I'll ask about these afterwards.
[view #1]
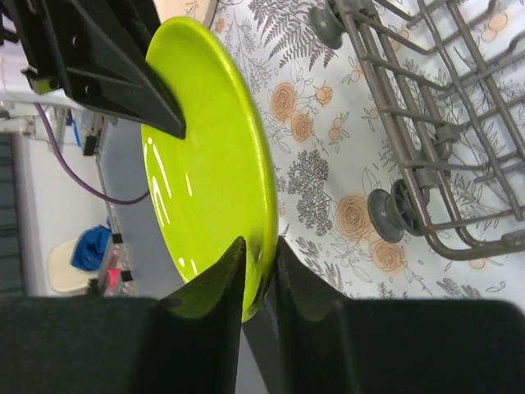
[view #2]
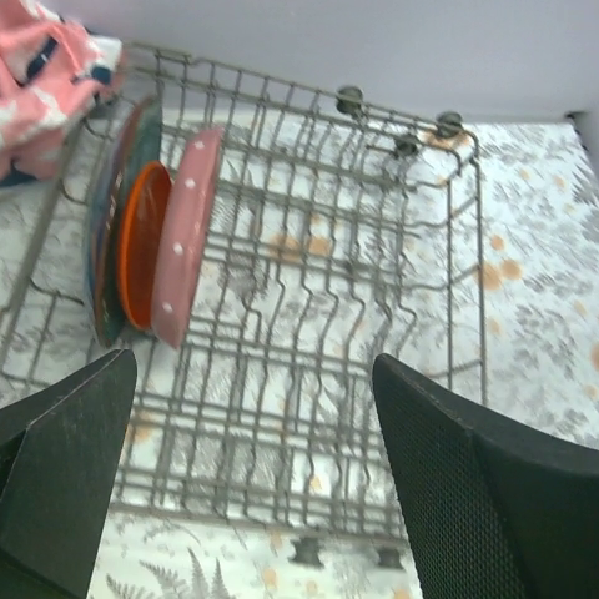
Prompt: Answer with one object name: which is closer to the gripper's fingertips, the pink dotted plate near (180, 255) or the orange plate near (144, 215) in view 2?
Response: pink dotted plate

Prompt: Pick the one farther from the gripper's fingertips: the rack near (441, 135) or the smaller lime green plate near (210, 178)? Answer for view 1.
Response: rack

